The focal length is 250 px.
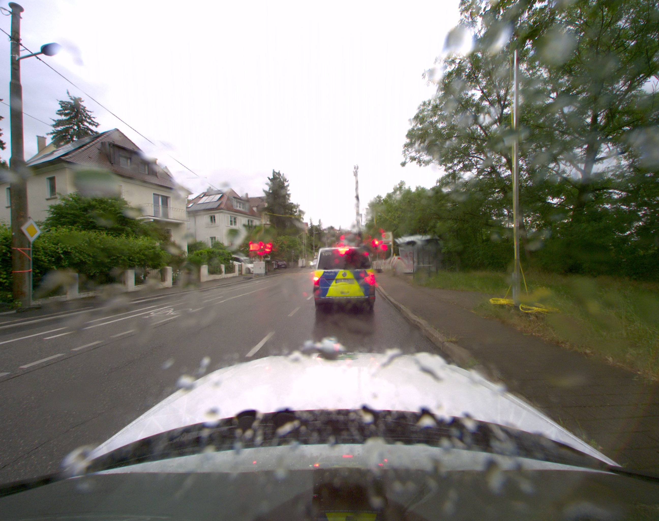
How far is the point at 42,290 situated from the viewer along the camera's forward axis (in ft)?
28.3

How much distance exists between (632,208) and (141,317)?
17.9 m

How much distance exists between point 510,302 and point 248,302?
796cm

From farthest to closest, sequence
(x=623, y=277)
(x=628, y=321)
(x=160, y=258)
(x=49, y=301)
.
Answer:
1. (x=160, y=258)
2. (x=623, y=277)
3. (x=49, y=301)
4. (x=628, y=321)

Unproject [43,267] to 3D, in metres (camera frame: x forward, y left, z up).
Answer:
(8.74, 10.30, -0.30)

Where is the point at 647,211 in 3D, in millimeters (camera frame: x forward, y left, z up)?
(10028, -12729, 1911)

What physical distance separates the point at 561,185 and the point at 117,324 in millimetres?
19586

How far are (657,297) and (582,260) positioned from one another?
352cm

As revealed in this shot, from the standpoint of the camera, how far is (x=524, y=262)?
1321cm

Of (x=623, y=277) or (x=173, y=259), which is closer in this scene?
(x=623, y=277)

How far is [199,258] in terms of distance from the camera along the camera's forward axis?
17.9m

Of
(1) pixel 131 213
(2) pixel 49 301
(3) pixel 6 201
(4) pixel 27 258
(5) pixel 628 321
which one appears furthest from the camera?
(3) pixel 6 201

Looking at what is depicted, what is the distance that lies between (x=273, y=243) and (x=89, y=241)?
60.7 ft

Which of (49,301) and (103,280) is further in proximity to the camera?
(103,280)

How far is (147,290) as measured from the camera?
12.7 metres

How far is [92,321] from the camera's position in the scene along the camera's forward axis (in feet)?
20.9

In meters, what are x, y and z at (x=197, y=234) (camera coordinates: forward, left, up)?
(35.78, 19.77, 3.54)

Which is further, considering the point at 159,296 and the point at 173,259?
the point at 173,259

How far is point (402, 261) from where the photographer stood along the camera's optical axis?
62.5ft

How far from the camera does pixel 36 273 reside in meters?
8.24

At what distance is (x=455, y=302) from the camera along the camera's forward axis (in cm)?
776

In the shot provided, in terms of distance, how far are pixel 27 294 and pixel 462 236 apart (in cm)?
2281

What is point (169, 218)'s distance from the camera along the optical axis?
21813 millimetres
